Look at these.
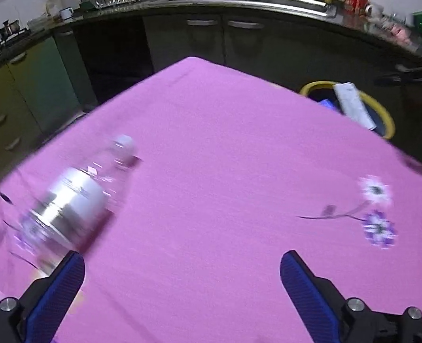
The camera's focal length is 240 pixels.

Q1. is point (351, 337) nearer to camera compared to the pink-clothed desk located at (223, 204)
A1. Yes

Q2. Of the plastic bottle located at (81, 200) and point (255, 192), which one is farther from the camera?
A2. Point (255, 192)

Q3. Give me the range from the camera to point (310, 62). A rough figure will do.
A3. 74 centimeters

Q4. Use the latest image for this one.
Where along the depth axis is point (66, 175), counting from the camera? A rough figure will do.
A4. 22 centimeters

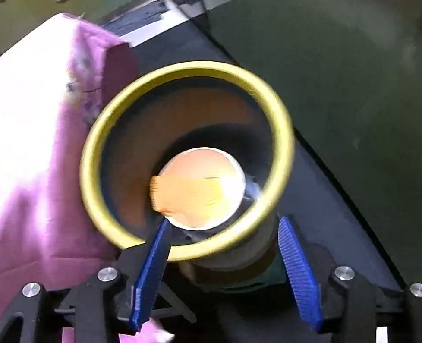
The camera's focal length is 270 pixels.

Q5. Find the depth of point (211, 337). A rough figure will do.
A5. 74 centimeters

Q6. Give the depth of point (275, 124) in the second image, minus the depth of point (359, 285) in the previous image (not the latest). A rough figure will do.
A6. 7 centimeters

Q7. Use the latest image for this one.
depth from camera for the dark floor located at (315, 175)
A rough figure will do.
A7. 88 centimeters

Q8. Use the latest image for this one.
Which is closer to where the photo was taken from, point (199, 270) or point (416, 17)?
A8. Point (416, 17)

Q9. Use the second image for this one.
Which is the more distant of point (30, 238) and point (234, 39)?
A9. Point (234, 39)

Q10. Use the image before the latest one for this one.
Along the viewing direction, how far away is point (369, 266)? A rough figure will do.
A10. 20 centimeters

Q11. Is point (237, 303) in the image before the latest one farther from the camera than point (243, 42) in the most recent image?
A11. No

